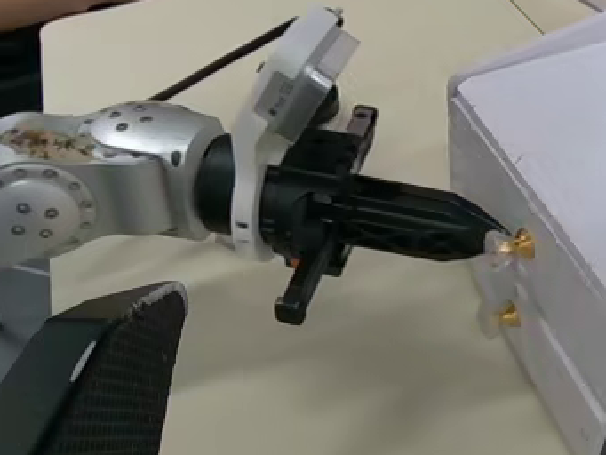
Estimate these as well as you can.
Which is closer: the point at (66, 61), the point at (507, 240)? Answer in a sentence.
That would be the point at (507, 240).
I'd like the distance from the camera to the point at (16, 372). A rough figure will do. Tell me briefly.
About 0.07 meters from the camera.
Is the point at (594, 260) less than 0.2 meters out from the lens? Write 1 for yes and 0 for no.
0
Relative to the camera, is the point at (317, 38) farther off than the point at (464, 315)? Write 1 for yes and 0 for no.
0
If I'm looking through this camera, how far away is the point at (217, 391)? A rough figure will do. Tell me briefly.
0.37 meters or so.
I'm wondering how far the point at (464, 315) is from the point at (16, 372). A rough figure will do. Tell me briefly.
Straight line: 0.33 meters.
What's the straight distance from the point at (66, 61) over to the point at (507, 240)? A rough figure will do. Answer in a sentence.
That's roughly 0.45 meters.
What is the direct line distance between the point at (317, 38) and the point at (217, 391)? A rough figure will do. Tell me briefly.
About 0.19 meters, straight-line.
